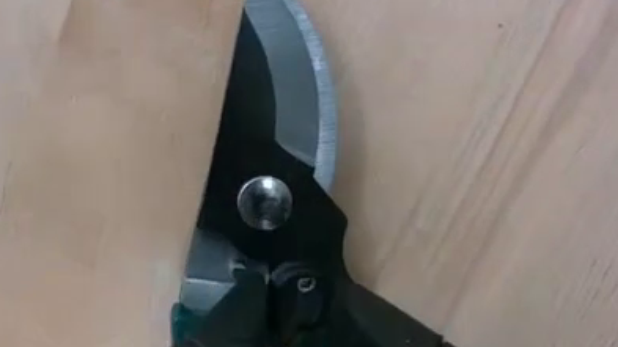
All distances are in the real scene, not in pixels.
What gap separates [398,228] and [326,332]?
36 mm

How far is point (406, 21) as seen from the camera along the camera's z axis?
11.8 cm

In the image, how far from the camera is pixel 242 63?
101 mm

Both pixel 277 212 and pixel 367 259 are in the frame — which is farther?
pixel 367 259

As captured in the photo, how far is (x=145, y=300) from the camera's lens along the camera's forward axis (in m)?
0.124

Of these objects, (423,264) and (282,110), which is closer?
(282,110)

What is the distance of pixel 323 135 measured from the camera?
0.341 feet

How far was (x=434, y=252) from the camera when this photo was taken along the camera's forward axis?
0.128 m

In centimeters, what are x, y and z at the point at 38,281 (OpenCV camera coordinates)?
(-6.9, 2.7, 12.1)

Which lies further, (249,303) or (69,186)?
(69,186)

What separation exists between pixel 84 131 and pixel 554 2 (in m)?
0.109

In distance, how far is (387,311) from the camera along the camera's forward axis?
0.284 ft

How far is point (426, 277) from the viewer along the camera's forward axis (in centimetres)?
12.9

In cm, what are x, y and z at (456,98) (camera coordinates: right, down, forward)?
(3.3, -1.7, 12.2)

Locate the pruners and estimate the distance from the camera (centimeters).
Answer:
(271,208), 10.3 centimeters

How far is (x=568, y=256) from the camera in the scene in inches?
5.14

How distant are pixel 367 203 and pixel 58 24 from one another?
8.2 cm

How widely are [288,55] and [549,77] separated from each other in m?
0.061
